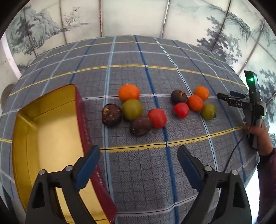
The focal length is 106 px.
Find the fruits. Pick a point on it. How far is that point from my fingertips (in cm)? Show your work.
Where the fingertips would meet: at (138, 144), depth ~ 13.1 cm
Fruits: at (132, 106), depth ~ 17.4 cm
Forward = object depth - fingertip depth = 17.4 - 13.1 = 4.3 cm
Right of the fingertips ~ -1.0 cm
Down from the fingertips ~ -5.0 cm
Total distance = sqrt(forward**2 + right**2 + down**2) = sqrt(4.3**2 + (-1.0)**2 + (-5.0)**2) = 6.7 cm
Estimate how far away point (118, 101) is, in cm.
20.9
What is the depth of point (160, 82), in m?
0.253
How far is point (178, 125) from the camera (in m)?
0.195
